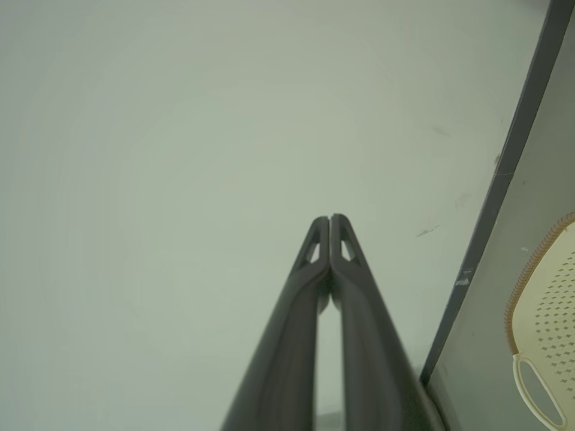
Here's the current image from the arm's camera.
The image puts the surface at <156, 282> at a depth of 72.6 centimeters.
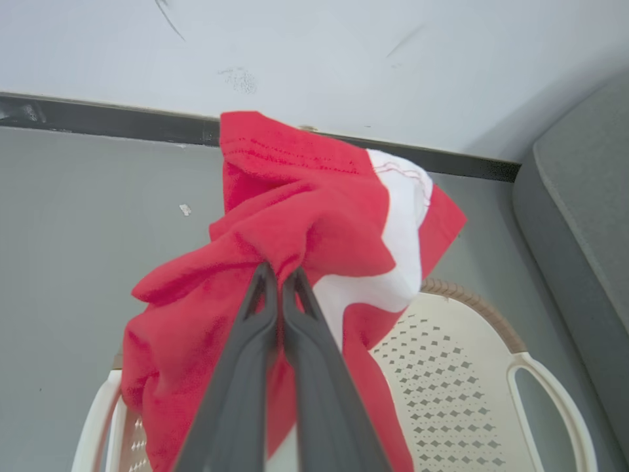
The image puts the surface at <438, 316> at a depth of 28.8 centimeters.
